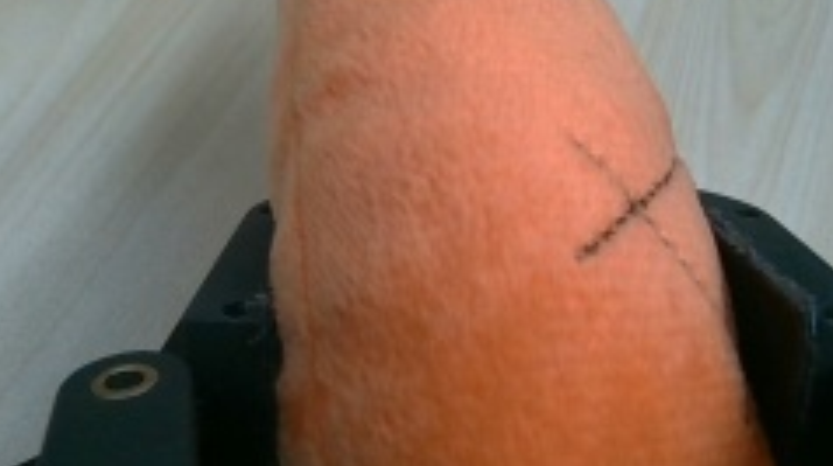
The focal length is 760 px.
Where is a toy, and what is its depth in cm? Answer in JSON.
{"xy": [481, 306], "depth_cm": 6.8}
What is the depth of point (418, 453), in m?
0.065
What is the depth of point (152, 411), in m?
0.064
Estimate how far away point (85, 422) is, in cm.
6.2
